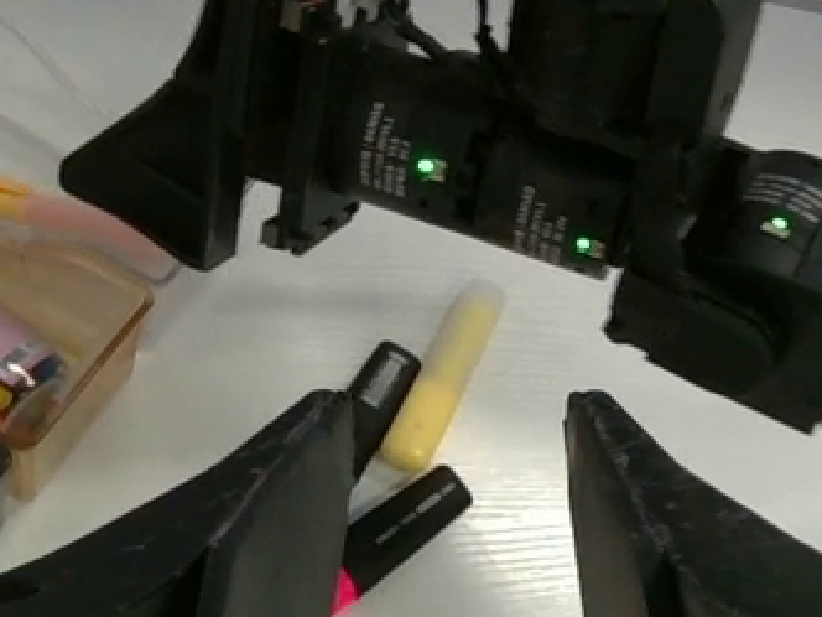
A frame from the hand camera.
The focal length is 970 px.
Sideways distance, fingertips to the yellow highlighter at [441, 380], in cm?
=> 1.7 cm to the left.
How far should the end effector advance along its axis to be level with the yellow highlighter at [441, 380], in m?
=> 0.180 m.
